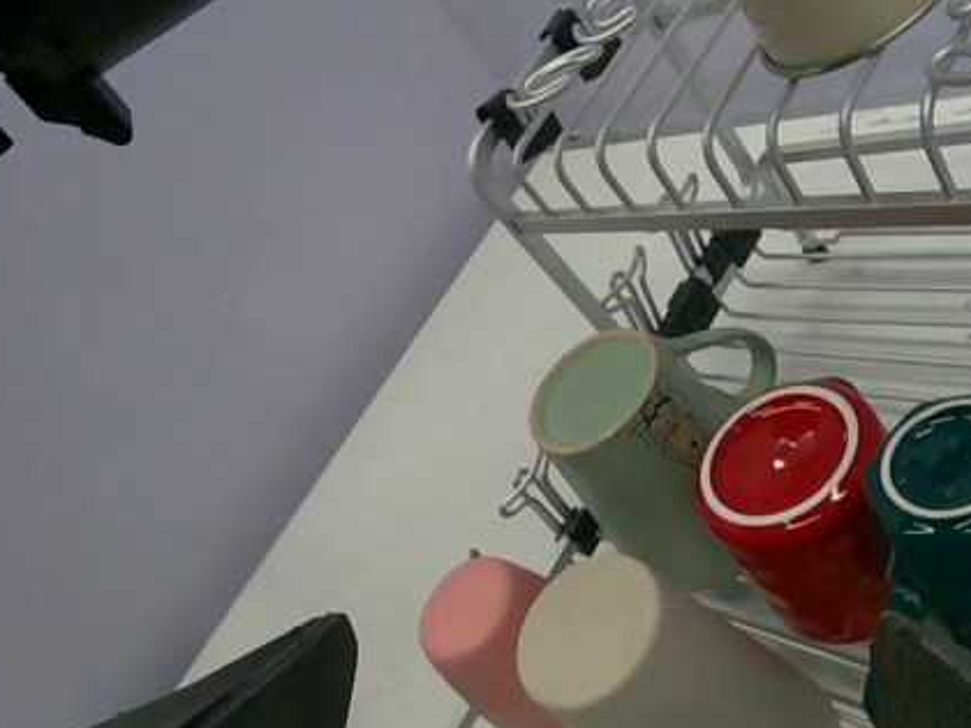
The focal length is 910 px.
Input: If the arm must stay on the far side of the red cup at (780, 484) from the pink cup at (477, 606), which side of the red cup at (780, 484) should it be on, right or left?
A) right
B) left
Output: A) right
Input: After rotating the image 360 degrees, is the pink cup at (477, 606) on the left or right of the mint green cup at (627, 419)?
A) right
B) left
Output: B) left
Input: After a horizontal flip (left swapped with right), which half of the image would the red cup at (780, 484) be in, right or left?
A) left
B) right
Output: A) left
Input: If the items were listed from top to bottom as they appear in the image, would the mint green cup at (627, 419) come before the pink cup at (477, 606)?
A) no
B) yes
Output: B) yes
